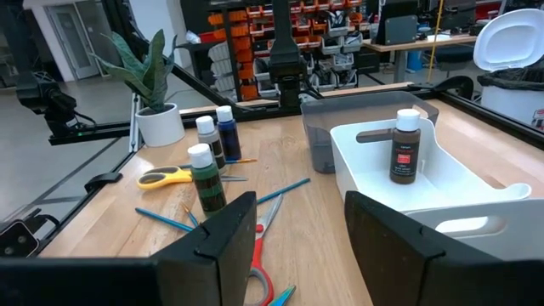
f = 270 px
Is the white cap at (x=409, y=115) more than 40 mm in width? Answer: no
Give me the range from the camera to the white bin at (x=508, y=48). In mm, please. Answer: About 1787 mm from the camera.
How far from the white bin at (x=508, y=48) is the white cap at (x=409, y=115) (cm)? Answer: Estimated: 211 cm.
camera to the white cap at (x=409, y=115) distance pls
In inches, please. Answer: 14 in, roughly.
